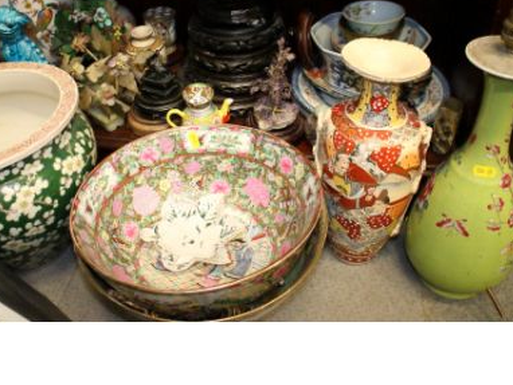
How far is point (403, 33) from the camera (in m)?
1.369
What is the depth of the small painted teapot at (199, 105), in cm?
130.5
